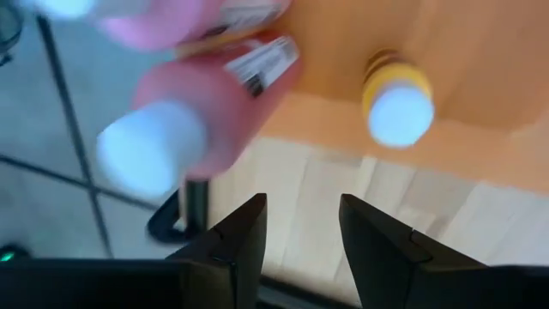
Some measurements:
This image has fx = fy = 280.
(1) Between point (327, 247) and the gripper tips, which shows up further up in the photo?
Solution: The gripper tips.
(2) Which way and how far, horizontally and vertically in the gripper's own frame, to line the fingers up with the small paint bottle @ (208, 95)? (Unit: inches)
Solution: Left 1.4 inches, then up 1.6 inches.
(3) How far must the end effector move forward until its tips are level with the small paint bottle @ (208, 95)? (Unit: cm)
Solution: 0.7 centimetres.
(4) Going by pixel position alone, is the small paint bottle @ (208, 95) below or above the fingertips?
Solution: Above.
